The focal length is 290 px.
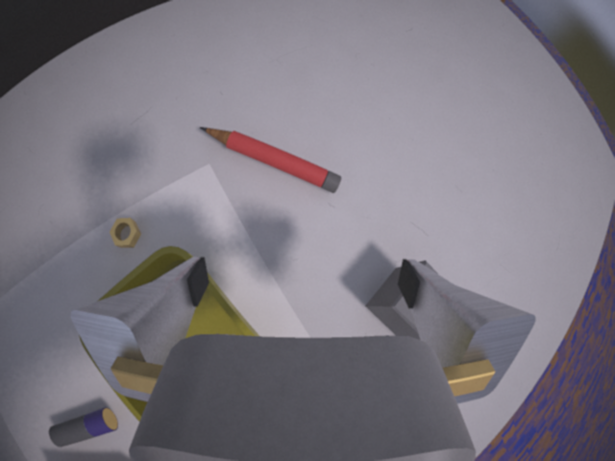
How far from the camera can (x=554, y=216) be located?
27.5 centimetres

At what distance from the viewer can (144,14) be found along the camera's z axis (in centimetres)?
23.1

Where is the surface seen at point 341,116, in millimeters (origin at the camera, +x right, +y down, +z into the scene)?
(30, -100, 237)

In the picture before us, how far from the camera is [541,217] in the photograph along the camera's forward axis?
0.875 feet

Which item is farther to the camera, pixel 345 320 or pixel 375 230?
pixel 375 230

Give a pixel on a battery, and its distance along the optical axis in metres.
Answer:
(84, 427), 0.123 metres

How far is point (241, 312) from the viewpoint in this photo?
184mm

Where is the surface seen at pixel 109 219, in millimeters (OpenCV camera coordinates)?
(-148, -8, 180)

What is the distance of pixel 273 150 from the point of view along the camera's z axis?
20.1cm

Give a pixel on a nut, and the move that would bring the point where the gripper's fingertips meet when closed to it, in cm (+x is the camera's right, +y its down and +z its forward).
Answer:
(119, 229), offset (-13.2, -1.9, 5.2)

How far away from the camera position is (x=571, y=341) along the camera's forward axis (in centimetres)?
112.0

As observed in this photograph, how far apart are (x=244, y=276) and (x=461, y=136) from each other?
10.01 inches

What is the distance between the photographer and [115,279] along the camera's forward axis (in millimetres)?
171

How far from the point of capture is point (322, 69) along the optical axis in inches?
9.76

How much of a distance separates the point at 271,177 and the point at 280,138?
1.37 inches

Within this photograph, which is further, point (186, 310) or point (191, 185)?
point (191, 185)

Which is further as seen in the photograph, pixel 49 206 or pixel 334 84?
pixel 334 84

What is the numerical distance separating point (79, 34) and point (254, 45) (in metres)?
0.348

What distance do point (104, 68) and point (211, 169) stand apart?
17.8 centimetres

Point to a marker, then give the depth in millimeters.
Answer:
[277, 158], 201 millimeters
